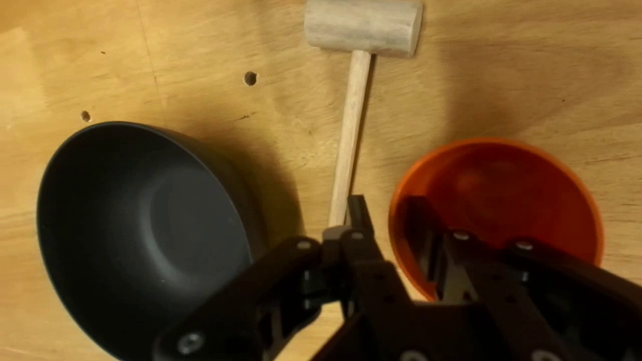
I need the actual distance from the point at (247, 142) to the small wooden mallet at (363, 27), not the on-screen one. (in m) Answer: About 0.117 m, straight-line.
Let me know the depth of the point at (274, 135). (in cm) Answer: 26.1 cm, roughly.
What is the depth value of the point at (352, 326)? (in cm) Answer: I'd say 8.8 cm.
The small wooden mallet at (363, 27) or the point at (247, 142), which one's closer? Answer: The closer one is the small wooden mallet at (363, 27).
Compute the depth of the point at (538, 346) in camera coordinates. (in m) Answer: Its depth is about 0.071 m.
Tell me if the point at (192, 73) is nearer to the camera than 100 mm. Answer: No
